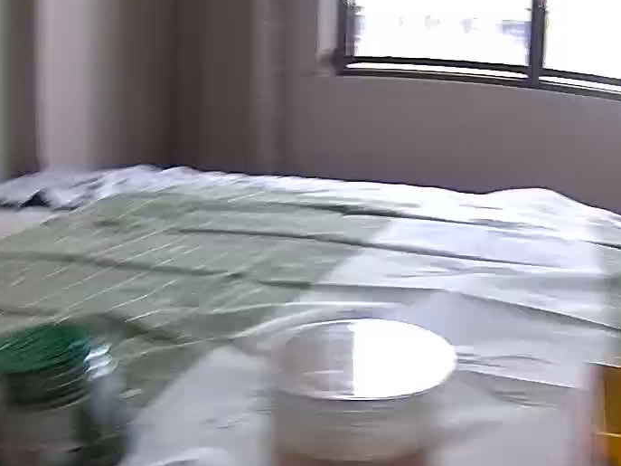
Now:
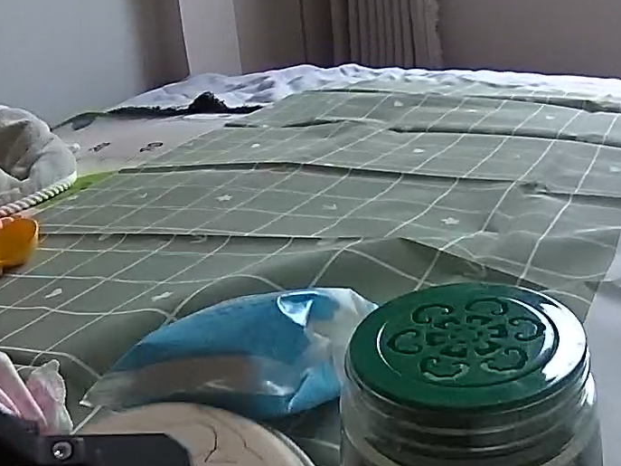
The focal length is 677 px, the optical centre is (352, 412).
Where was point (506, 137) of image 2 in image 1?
[252, 237]
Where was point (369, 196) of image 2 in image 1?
[117, 283]
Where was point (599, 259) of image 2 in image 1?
[241, 327]
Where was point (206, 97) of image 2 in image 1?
[41, 195]
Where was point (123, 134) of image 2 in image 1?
out of view
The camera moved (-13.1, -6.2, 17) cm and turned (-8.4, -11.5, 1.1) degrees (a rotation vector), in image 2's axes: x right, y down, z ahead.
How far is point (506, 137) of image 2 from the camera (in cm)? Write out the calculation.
Same point in image 1: (252, 237)
Lens distortion: too large to triangulate
Depth ≈ 66.5 cm
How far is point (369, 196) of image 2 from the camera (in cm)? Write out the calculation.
Same point in image 1: (117, 283)
Lens distortion: too large to triangulate
Depth ≈ 52.5 cm
